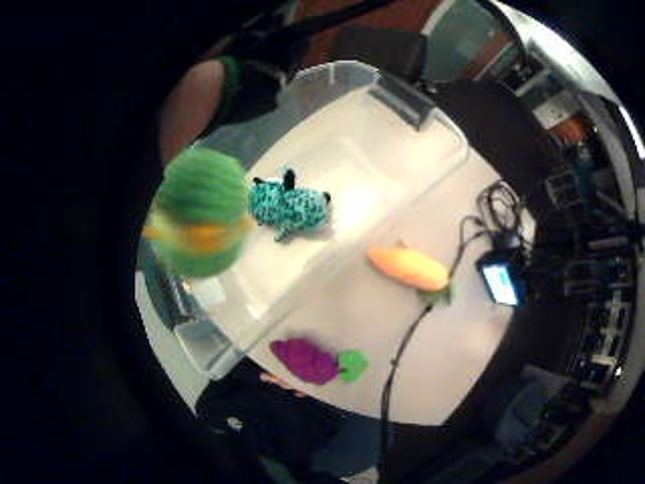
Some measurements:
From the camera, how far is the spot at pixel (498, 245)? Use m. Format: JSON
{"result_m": 0.286}

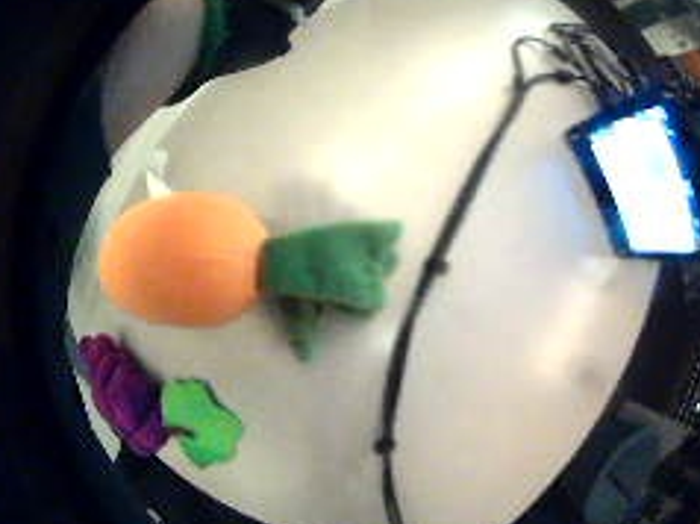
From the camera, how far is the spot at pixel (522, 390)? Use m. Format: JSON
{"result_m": 0.115}

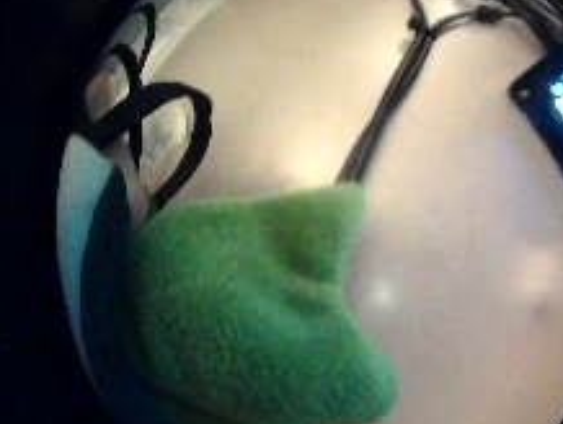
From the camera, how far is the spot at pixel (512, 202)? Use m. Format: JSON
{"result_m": 0.044}

